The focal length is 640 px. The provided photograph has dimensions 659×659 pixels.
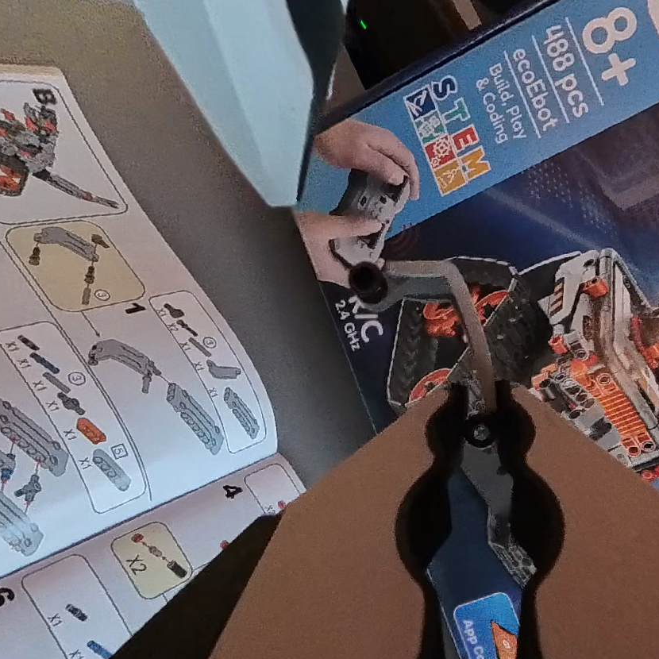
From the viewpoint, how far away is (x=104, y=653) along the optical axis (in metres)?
0.215

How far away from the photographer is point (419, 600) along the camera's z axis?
0.075 metres

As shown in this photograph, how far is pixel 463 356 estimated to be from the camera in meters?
0.266

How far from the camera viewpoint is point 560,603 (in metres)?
0.070

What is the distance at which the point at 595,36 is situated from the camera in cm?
26.3

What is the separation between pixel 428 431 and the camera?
0.112 meters
